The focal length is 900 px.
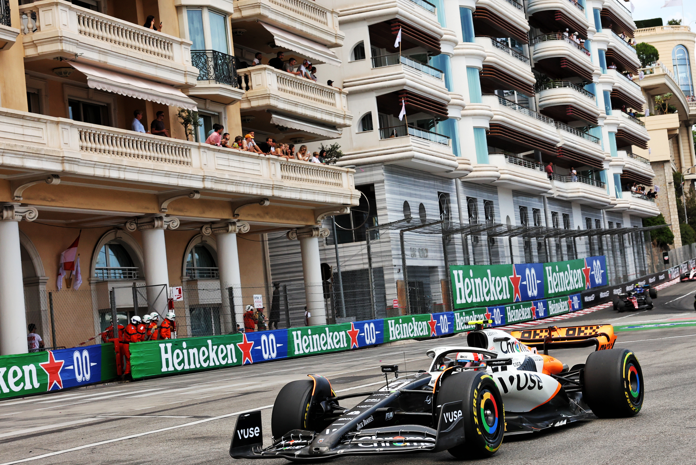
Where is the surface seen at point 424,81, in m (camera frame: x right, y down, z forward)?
(3.42, -6.70, 40.18)

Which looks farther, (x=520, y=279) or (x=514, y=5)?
(x=514, y=5)

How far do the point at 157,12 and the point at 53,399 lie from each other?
45.8 feet

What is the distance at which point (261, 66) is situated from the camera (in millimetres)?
30664

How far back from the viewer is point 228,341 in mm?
24086

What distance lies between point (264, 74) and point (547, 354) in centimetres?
2176

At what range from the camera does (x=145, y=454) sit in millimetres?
9104

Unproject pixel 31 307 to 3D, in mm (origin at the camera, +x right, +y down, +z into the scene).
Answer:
(-8592, 2044, 24623)

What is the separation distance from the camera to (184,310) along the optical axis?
90.0 feet

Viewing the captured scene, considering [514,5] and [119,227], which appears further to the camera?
[514,5]

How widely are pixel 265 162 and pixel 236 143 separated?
3.48ft

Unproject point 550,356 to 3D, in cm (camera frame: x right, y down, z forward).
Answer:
(226, 139, 1006)

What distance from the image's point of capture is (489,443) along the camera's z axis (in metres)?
7.34

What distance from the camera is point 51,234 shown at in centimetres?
2534

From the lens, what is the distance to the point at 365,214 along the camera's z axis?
38182 millimetres

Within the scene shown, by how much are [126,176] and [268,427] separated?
533 inches

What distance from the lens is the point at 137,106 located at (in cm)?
2774

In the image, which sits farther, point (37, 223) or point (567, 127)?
point (567, 127)

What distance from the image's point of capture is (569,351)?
20.4 meters

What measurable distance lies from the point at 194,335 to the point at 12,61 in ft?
33.3

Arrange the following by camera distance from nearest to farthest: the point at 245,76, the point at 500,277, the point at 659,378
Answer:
the point at 659,378, the point at 245,76, the point at 500,277

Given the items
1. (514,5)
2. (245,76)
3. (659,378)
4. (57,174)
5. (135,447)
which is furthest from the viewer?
(514,5)

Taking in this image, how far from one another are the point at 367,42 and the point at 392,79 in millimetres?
2395
